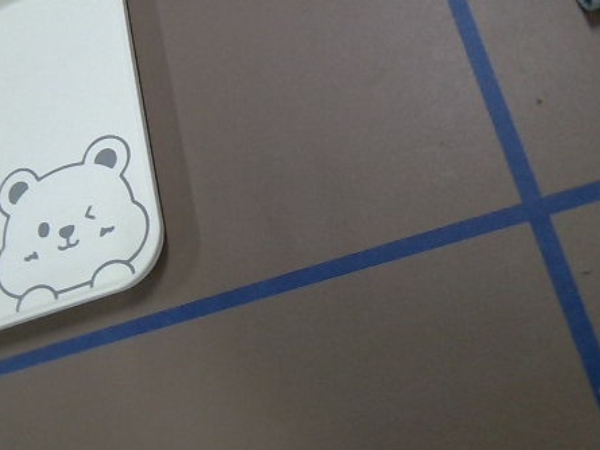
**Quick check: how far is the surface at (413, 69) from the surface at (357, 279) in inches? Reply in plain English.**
~5.0 inches

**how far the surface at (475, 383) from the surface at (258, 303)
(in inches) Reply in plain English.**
Estimated: 5.0 inches.

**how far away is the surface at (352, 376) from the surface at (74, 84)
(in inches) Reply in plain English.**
Around 11.9 inches.

